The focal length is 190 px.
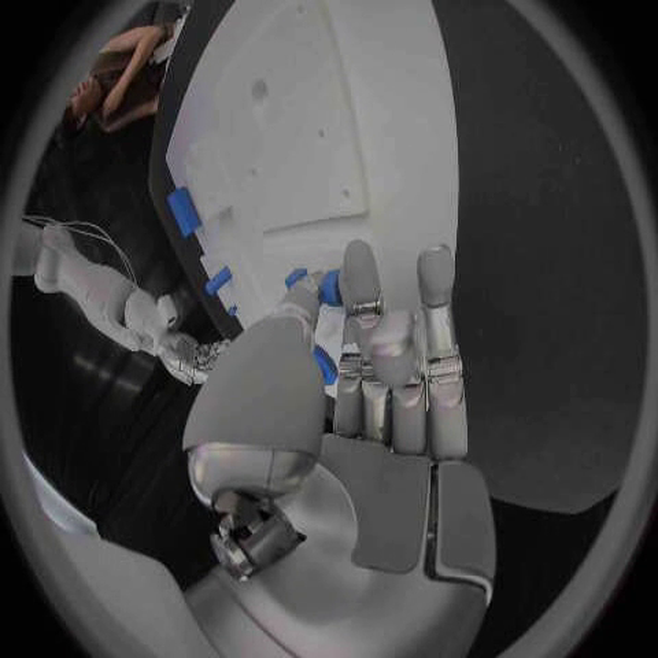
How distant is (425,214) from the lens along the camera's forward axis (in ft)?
0.27

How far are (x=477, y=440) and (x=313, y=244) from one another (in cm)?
23.0

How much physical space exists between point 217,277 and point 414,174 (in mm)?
246

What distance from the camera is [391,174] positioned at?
0.08 metres

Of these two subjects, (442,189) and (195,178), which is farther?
(195,178)

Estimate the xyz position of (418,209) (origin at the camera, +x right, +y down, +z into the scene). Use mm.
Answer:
(47, -51, 84)

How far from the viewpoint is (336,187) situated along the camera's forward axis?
0.09m

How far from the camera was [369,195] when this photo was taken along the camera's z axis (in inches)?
3.73

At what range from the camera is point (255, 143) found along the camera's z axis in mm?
104

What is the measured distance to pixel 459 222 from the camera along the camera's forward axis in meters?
0.07

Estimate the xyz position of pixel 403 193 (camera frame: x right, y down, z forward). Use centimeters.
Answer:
(3.9, -5.7, 8.4)

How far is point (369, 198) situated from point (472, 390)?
0.472ft

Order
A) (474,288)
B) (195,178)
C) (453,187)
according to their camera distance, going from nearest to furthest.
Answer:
(453,187), (474,288), (195,178)

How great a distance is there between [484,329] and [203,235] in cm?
37.7

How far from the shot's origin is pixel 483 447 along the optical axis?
0.15 meters

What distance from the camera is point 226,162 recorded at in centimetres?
13.2

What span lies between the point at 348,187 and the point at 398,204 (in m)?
0.03

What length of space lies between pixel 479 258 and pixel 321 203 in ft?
0.31

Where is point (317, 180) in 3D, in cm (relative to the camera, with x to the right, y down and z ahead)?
(-0.7, -7.2, 9.8)

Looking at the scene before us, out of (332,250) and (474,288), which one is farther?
(332,250)

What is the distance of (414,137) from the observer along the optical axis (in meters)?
0.06

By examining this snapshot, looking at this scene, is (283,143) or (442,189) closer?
(442,189)

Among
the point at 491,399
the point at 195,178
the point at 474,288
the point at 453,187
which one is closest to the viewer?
the point at 453,187
